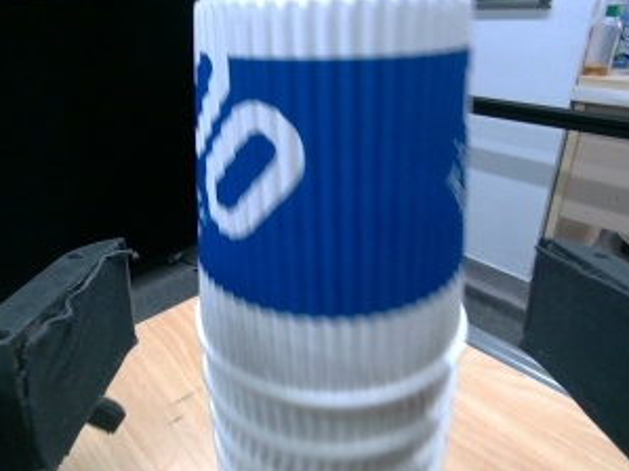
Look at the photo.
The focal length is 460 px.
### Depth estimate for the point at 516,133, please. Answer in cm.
141.8 cm

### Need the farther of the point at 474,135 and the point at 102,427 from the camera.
The point at 474,135

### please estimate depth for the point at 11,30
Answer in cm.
99.0 cm

